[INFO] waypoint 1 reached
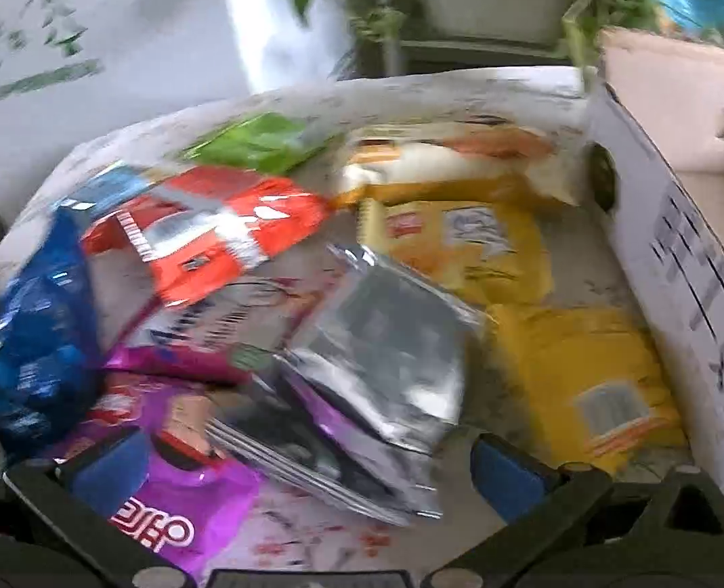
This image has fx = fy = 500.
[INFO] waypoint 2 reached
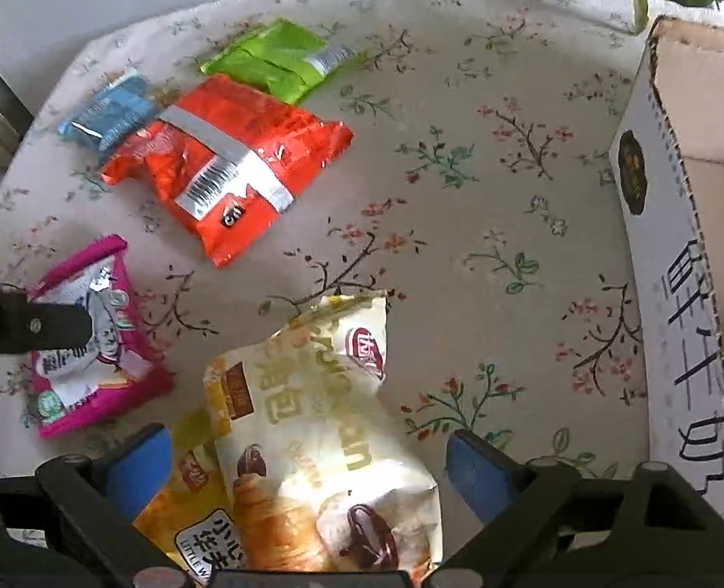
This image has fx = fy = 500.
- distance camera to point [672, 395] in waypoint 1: 16.2 centimeters
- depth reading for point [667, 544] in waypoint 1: 5.7 centimeters
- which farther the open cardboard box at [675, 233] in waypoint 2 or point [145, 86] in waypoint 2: point [145, 86] in waypoint 2
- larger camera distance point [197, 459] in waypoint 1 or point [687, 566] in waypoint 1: point [197, 459] in waypoint 1
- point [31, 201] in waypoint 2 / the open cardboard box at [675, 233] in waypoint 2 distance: 34.3 centimeters
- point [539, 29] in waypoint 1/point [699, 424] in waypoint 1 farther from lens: point [539, 29] in waypoint 1
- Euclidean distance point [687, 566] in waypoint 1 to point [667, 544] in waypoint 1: 0.6 centimeters
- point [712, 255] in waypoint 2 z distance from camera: 19.3 centimeters
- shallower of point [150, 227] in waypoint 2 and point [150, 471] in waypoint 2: point [150, 471] in waypoint 2
